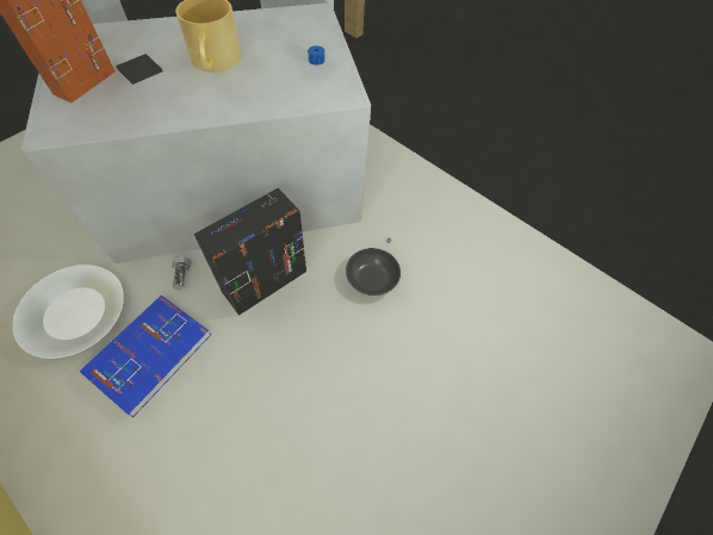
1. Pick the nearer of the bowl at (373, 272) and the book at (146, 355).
The book.
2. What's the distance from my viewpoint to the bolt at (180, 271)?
80.4 centimeters.
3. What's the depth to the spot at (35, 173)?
94.4 centimeters.
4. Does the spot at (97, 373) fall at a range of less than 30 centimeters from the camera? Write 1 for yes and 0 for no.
0
